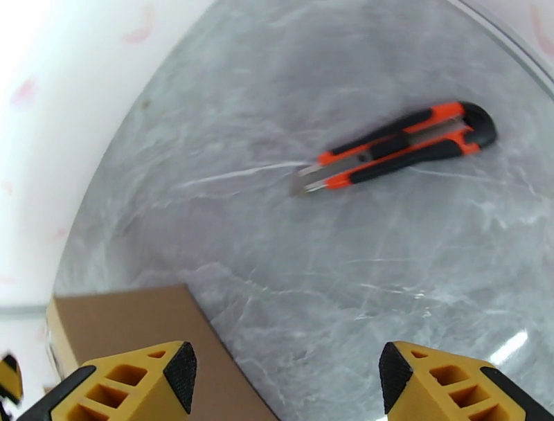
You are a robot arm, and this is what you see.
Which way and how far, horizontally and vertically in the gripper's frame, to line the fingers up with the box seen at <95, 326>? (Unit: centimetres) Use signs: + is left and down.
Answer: (15.2, 7.7)
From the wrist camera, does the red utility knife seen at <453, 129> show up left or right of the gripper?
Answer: right
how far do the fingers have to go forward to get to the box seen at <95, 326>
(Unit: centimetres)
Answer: 5.9
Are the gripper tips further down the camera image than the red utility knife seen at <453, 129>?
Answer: yes
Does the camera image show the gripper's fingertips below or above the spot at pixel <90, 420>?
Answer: above
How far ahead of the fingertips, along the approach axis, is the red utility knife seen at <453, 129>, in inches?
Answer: 5.0
